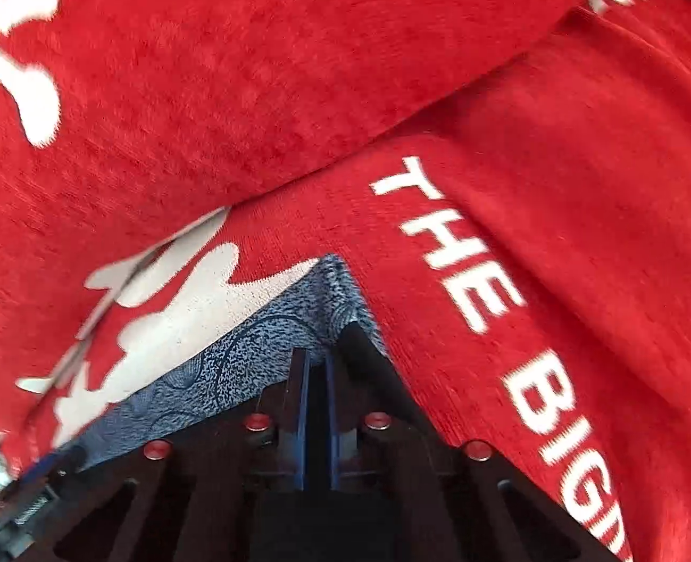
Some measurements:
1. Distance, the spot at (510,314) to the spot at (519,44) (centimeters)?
It comes to 15.0 centimeters.
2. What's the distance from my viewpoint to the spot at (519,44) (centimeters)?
I'd estimate 13.0 centimeters.
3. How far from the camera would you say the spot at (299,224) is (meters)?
I'd say 0.176 meters.
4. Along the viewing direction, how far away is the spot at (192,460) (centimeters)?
Roughly 6.4 centimeters from the viewpoint.
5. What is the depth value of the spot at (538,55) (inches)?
5.4 inches.
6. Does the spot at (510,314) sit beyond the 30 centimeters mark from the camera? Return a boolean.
False
